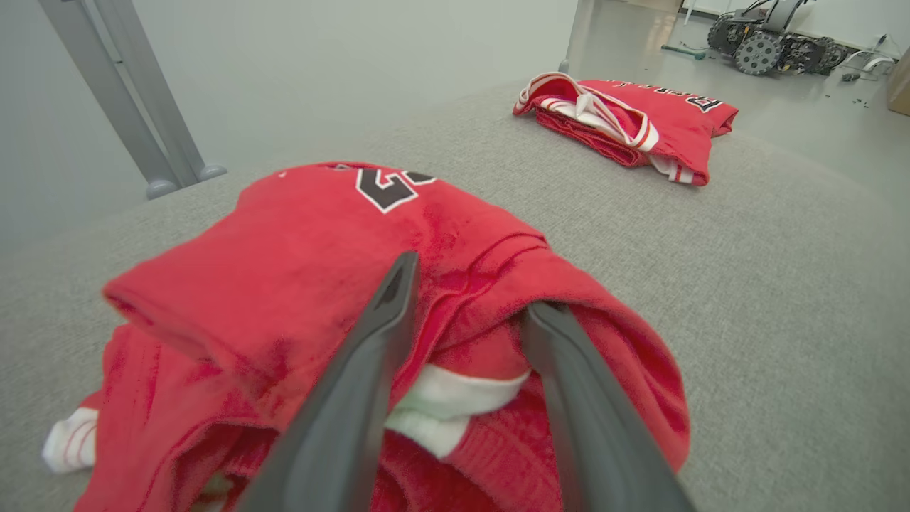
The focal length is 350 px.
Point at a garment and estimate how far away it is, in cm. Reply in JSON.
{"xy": [649, 125], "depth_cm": 30.4}
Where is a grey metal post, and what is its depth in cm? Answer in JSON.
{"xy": [80, 30], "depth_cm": 35.9}
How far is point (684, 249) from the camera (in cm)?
23.7
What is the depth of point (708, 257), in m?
0.23
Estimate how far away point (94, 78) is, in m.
0.39
